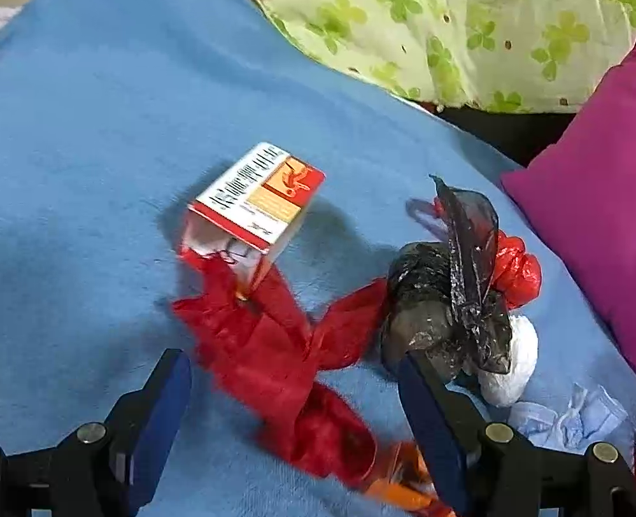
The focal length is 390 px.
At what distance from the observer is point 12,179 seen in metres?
0.183

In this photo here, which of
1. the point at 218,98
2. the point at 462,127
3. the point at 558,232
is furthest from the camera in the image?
the point at 462,127

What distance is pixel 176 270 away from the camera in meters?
0.205

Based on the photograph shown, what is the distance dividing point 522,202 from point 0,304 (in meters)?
0.598

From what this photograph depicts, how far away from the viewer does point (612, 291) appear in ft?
1.313

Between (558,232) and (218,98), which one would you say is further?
(558,232)

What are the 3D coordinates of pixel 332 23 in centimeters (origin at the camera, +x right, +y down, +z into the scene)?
(3.2, -43.5, 63.3)

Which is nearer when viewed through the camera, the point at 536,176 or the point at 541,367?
the point at 541,367

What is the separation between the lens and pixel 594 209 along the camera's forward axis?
16.17 inches

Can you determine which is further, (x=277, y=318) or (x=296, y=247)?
(x=296, y=247)

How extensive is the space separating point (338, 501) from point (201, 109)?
315mm

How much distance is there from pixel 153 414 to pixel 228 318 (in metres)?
0.111

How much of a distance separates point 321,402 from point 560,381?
261 mm

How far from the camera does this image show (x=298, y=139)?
35.0cm

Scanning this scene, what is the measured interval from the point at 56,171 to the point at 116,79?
143mm

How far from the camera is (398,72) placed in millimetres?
706

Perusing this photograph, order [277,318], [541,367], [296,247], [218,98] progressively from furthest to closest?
[218,98] > [541,367] > [296,247] > [277,318]

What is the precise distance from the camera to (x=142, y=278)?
0.191 meters

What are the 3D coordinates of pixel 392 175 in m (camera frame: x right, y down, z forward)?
(0.075, -0.083, 0.380)

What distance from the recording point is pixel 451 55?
0.728m

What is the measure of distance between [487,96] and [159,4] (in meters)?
0.690

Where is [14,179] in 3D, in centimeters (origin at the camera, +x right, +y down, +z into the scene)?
(-18.6, -4.9, 18.5)

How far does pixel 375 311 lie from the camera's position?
8.72 inches
